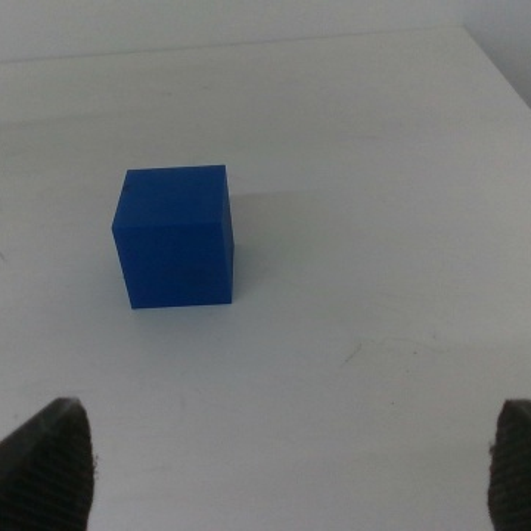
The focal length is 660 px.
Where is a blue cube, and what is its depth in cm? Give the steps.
Pixel: (171, 229)
Edge pixels: (168, 169), (176, 306)
Apparent size = √((176 − 168)² + (306 − 169)²) = 137 px
Physical size ≈ 6.8 cm
Depth = focal length × physical size / apparent size = 660 × 6.8 / 137 = 32.8 cm
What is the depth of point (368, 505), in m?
0.242
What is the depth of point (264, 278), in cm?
34.8
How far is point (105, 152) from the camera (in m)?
0.464
